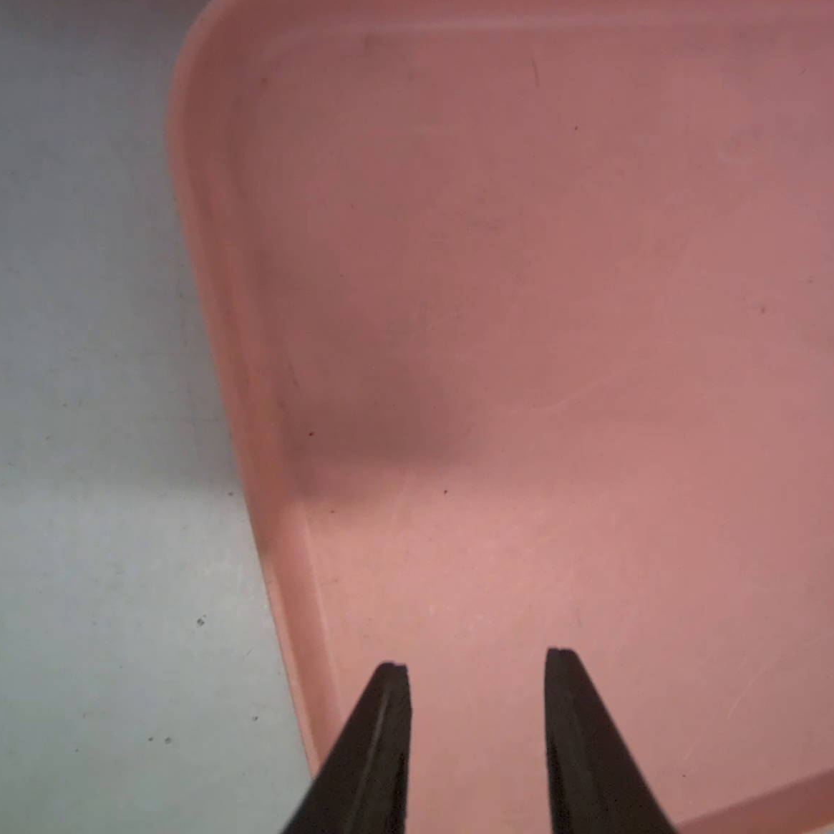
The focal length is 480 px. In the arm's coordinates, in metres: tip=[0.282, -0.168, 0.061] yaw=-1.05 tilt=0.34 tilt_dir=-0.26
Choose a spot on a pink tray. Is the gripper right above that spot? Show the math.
Pink tray: pixel (658, 265)
Going straight down, the gripper lands at: (404, 554)
Gap right in the image ≈ 0.071 m
Gap up in the image ≈ 0.075 m
Image right, in the arm's axes = (cos(yaw), sin(yaw)) = (cos(-1.05), sin(-1.05)) = (0.498, -0.867)
Image up, in the arm's axes = (-sin(yaw), cos(yaw)) = (0.867, 0.498)
Move = gap right * image right + gap up * image up = 0.071 * (0.498, -0.867) + 0.075 * (0.867, 0.498) = (0.100, -0.024) m
Target = tip + move = (0.282, -0.168) + (0.100, -0.024) = (0.382, -0.192) m
Length of the move = sqrt(0.100^2 + (-0.024)^2) = 0.103 m
Lined up (within 0.02 m)? 0.103 >= 0.02, so no
